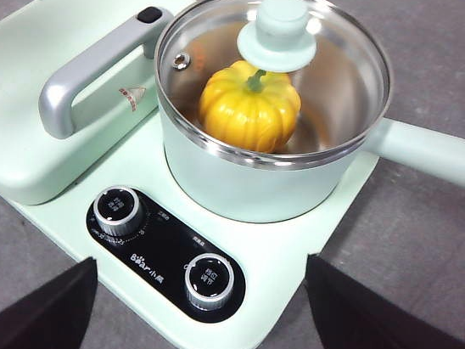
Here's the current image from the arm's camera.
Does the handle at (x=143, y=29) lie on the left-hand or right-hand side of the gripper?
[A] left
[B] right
A
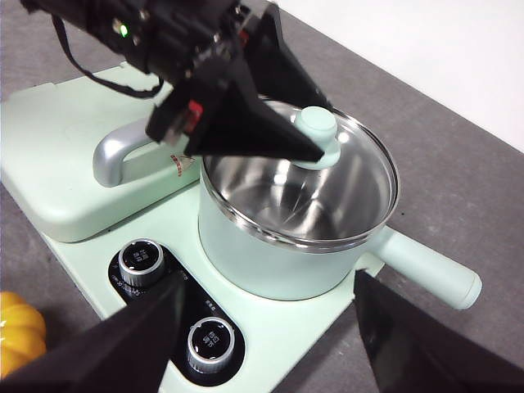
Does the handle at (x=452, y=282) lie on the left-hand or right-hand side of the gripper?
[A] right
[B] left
A
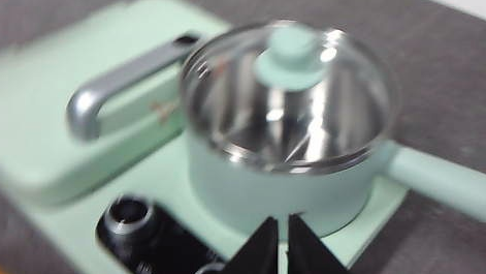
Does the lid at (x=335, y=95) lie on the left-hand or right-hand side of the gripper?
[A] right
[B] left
A
